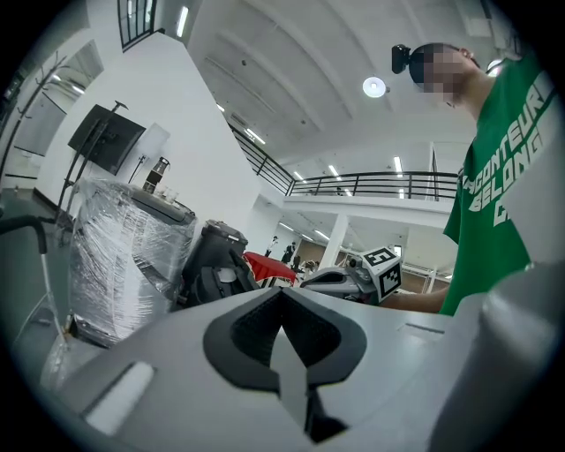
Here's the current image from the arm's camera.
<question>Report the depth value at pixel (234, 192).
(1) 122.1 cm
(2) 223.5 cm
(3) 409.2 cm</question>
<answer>2</answer>
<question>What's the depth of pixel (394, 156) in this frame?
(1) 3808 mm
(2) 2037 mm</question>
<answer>1</answer>
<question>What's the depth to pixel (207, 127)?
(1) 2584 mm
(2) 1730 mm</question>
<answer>2</answer>
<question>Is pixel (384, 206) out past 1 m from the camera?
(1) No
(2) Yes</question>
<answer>2</answer>
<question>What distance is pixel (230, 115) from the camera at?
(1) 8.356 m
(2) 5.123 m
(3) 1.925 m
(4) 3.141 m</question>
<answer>2</answer>
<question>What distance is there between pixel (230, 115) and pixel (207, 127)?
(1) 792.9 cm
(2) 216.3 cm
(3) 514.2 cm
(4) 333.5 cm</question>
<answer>3</answer>
